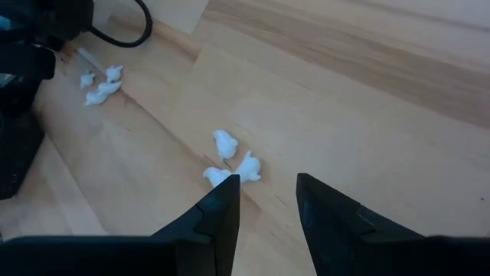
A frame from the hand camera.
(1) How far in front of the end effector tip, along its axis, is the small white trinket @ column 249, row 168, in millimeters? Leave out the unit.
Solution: 67
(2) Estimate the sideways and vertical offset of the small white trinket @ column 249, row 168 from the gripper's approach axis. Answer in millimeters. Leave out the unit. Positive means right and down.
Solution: -9, 28
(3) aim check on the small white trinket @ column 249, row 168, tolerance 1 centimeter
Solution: no
